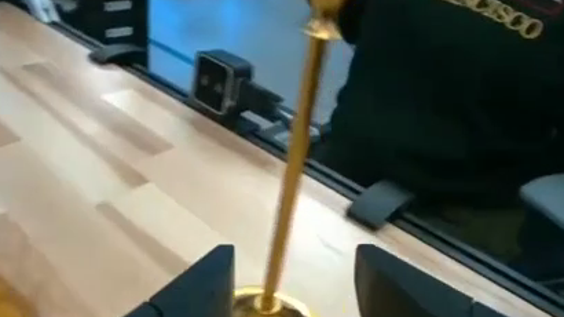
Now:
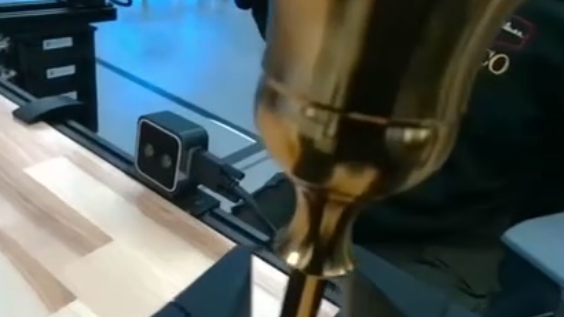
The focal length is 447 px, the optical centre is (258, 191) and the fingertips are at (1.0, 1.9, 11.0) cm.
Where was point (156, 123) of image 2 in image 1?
[211, 56]
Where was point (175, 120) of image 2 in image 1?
[227, 56]
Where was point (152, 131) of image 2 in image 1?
[207, 63]
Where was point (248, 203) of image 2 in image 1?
[286, 125]
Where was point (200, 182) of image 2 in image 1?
[244, 108]
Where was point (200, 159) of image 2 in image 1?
[245, 87]
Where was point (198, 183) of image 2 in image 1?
[243, 110]
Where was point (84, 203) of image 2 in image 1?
[151, 121]
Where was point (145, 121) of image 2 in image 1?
[202, 56]
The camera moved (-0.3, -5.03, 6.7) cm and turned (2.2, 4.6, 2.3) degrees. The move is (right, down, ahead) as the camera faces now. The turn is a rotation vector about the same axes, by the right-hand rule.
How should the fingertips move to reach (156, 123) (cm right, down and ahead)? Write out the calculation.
In image 1: (211, 56)
Lens distortion: small
Without the rotation = (211, 56) rotated by (-2.2, -4.6, -2.3) degrees = (170, 76)
Disparity in y = 76 - 123 = -47 px
Pixels from centre = 76 - 191 = -115 px
Depth = (focal length × move down - pixels from centre × move ahead) / disparity = (447 × (-5.03) - (-115) × 6.7) / (-47) = (-2248.41 - (-770.5)) / (-47) = -1477.91 / (-47) = 31.4 cm
Right of the camera = (x - centre x) × depth / focal length = (156 - 258) × 31.4 / 447 = -7.2 cm
Down from the camera = (y - centre y) × depth / focal length = (123 - 191) × 31.4 / 447 = -4.8 cm
Offset = (right, down, depth) - fingertips = (-7.2, -4.8, 31.4) - (1.0, 1.9, 11.0) = (-8.2, -6.7, 20.4) cm
Between the fingers? no
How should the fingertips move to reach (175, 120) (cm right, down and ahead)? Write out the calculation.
In image 1: (227, 56)
Lens distortion: small
Without the rotation = (227, 56) rotated by (-2.2, -4.6, -2.3) degrees = (186, 75)
Disparity in y = 75 - 120 = -45 px
Pixels from centre = 75 - 191 = -116 px
Depth = (focal length × move down - pixels from centre × move ahead) / disparity = (447 × (-5.03) - (-116) × 6.7) / (-45) = (-2248.41 - (-777.2)) / (-45) = -1471.21 / (-45) = 32.7 cm
Right of the camera = (x - centre x) × depth / focal length = (175 - 258) × 32.7 / 447 = -6.1 cm
Down from the camera = (y - centre y) × depth / focal length = (120 - 191) × 32.7 / 447 = -5.2 cm
Offset = (right, down, depth) - fingertips = (-6.1, -5.2, 32.7) - (1.0, 1.9, 11.0) = (-7.1, -7.1, 21.7) cm
Between the fingers? no
